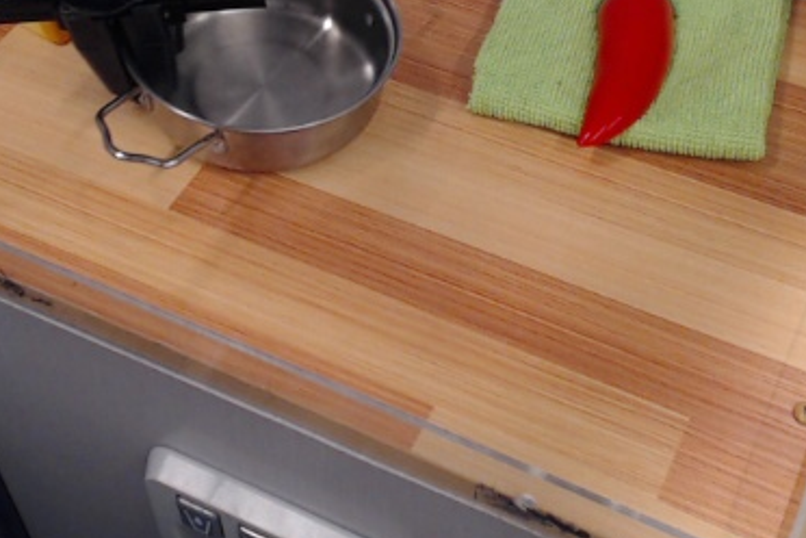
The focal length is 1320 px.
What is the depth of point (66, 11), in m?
0.450
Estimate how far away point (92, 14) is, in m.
0.452
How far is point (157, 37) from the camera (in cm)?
45.9
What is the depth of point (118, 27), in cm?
48.2
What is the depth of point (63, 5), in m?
0.451
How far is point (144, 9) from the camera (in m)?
0.449
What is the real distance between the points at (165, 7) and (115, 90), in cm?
5.1
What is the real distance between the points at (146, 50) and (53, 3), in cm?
3.6
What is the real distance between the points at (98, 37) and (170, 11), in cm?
2.8
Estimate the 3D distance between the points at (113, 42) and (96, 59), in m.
0.010
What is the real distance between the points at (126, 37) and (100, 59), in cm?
2.7
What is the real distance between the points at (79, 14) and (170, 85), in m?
0.047
